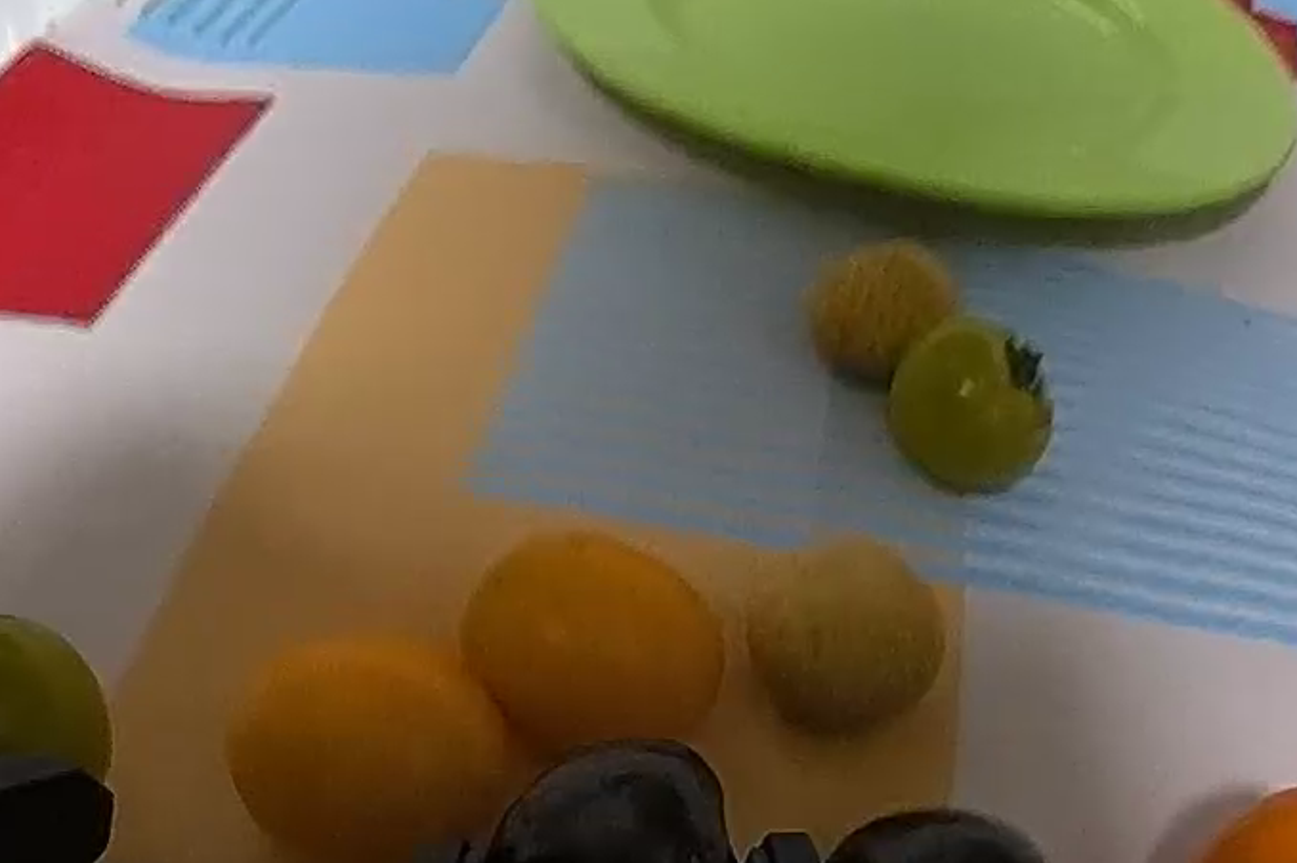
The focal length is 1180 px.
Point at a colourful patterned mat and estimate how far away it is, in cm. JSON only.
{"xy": [23, 197], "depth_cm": 25.0}
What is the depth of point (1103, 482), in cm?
20.4
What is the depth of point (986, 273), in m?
0.240
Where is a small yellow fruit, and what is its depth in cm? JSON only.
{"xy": [877, 306], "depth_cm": 20.4}
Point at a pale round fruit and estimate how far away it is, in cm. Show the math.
Position in the image: (843, 655)
Edge pixels: (844, 537), (844, 737)
Size in the image = 737 - 537 = 200 px
Actual size ≈ 2.8 cm
Depth = focal length · actual size / size in the image = 1180 · 2.8 / 200 = 16.5 cm
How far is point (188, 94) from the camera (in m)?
0.284
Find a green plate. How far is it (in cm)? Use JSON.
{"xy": [914, 52], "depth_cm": 29.8}
